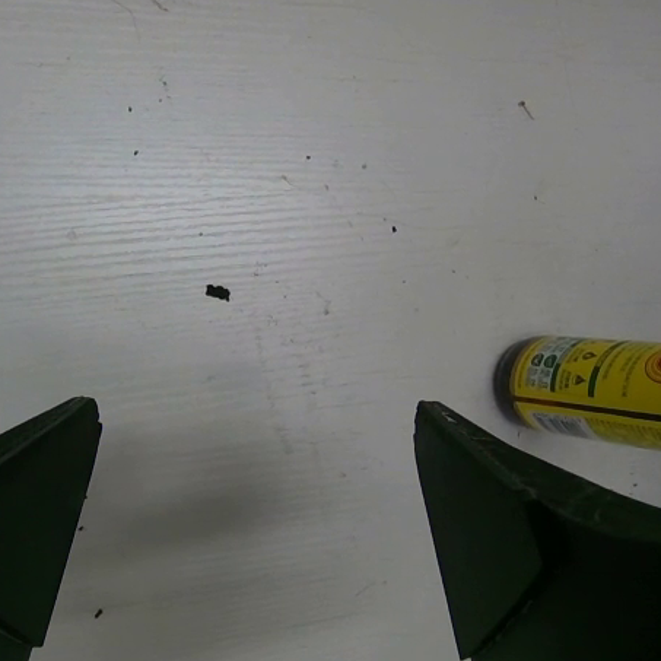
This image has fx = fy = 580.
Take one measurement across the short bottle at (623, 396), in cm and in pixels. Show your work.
Physical size ≈ 3.8 cm
Edge pixels: (620, 443), (628, 341)
Size in the image = √((628 - 620)² + (443 - 341)²) = 102 px
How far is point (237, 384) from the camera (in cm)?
24.4
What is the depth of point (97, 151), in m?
0.230
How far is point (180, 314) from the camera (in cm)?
23.9
